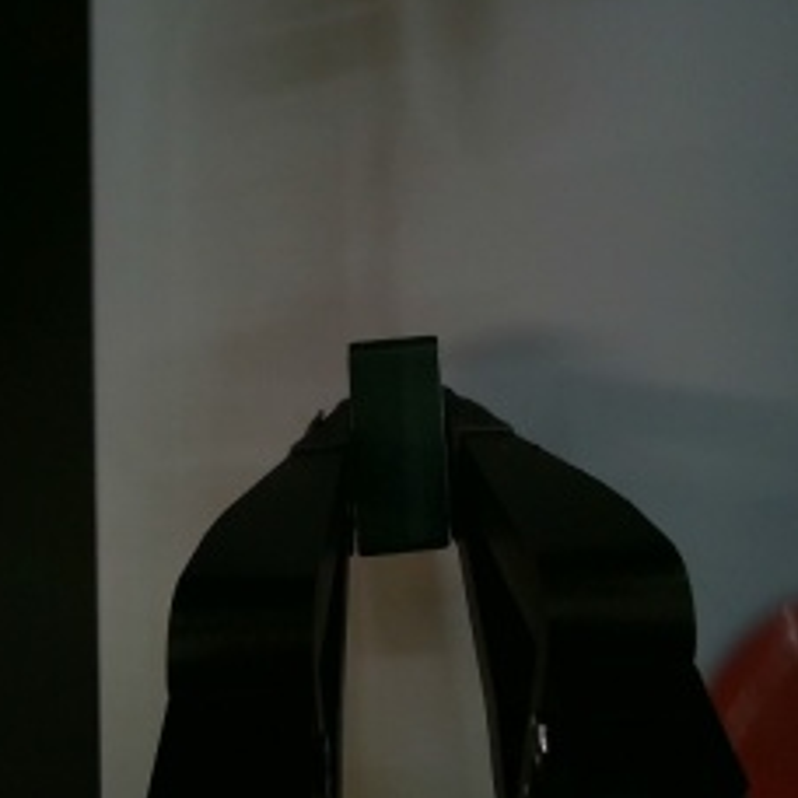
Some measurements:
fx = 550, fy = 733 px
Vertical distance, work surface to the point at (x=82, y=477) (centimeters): 0.0
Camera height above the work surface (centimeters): 18.2
